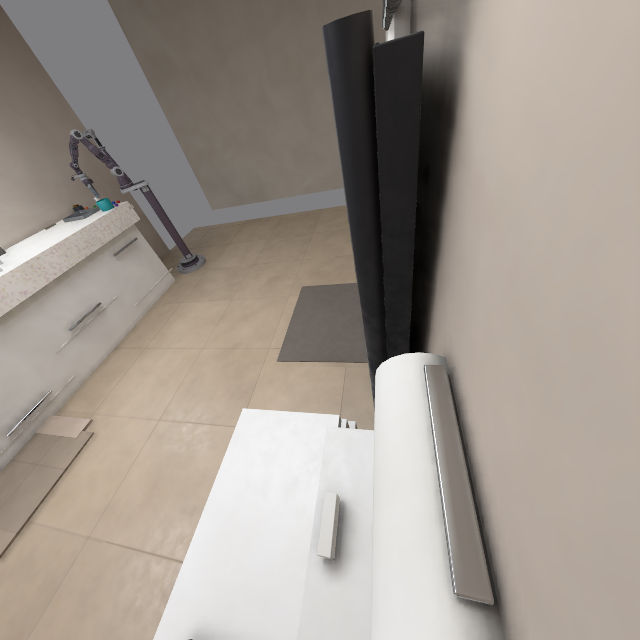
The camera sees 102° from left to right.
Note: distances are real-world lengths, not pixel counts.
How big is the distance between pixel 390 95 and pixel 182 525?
67.58 inches

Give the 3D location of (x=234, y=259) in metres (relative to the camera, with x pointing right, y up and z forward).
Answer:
(-1.039, 0.736, 3.108)

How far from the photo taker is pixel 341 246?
2.786 meters

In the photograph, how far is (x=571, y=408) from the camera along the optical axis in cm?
9.3

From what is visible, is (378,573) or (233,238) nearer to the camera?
(378,573)

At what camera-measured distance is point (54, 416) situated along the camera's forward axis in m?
1.879

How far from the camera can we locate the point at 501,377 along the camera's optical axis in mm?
152

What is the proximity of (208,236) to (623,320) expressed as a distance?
4327 millimetres

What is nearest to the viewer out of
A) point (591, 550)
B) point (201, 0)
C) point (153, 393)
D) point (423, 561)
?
point (591, 550)

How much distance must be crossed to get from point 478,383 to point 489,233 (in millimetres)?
108

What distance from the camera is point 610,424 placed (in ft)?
0.252

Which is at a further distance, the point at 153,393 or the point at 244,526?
the point at 153,393

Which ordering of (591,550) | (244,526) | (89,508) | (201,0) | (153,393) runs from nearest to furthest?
(591,550) → (244,526) → (89,508) → (153,393) → (201,0)

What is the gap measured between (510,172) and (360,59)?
0.178m

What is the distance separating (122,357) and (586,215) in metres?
2.833

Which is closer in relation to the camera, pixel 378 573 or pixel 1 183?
pixel 378 573

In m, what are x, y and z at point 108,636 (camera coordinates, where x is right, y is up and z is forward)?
(-0.839, -1.255, 1.014)

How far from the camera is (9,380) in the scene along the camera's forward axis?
5.568 ft

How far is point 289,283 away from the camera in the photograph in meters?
2.494

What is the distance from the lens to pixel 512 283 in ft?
0.443

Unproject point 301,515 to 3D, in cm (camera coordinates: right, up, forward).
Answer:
(-5.4, -56.9, 74.4)

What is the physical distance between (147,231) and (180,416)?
9.223 ft

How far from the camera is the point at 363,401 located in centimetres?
148.0
